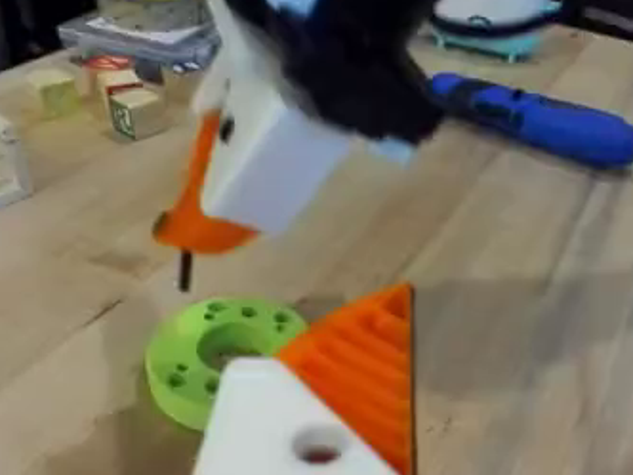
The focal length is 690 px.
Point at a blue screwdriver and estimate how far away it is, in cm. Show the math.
Position in the image: (576, 132)
Opposite edges: (537, 145), (550, 97)
Span in the image = sqrt((550 - 537)^2 + (145 - 97)^2) = 50 px
Actual span: about 4.3 cm
Depth = focal length * actual span / span in the image = 690 * 4.3 / 50 = 59.3 cm
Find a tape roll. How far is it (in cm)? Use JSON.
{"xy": [147, 0], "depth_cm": 65.7}
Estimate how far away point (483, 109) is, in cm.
63.0
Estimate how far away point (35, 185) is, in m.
0.504
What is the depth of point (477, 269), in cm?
47.8
